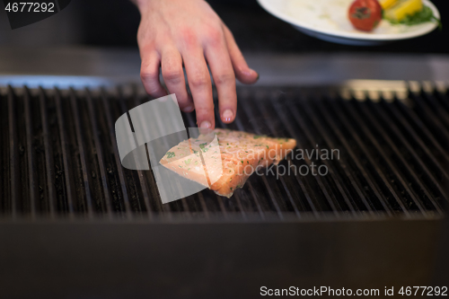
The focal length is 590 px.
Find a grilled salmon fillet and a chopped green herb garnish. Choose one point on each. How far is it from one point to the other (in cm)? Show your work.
Grilled salmon fillet: pixel (224, 157), depth: about 56.7 cm
Chopped green herb garnish: pixel (418, 18), depth: about 66.9 cm
Offset across the image: about 26.8 cm
Depth offset = 66.9 - 56.7 = 10.2 cm
Total distance = sqrt(offset across the image^2 + depth offset^2) = sqrt(26.8^2 + 10.2^2) = 28.7 cm
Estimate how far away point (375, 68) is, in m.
0.71
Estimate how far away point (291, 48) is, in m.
0.74
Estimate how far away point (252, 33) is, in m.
0.77
